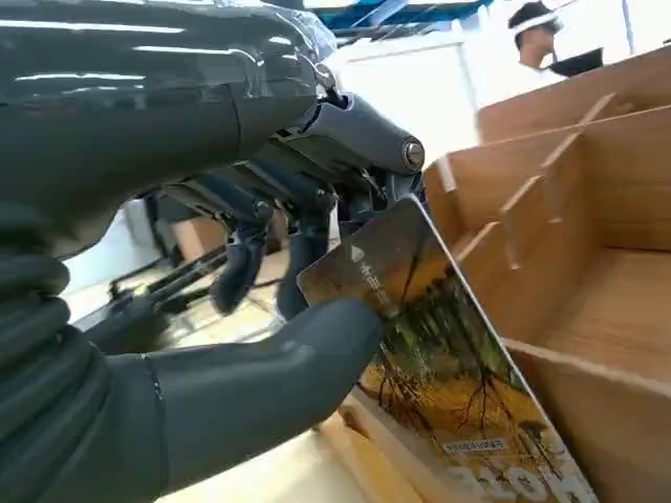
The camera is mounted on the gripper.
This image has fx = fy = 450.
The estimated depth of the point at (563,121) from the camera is 24.4cm.
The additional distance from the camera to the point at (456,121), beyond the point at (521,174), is 35.8cm.
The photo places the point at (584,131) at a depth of 21.4cm.
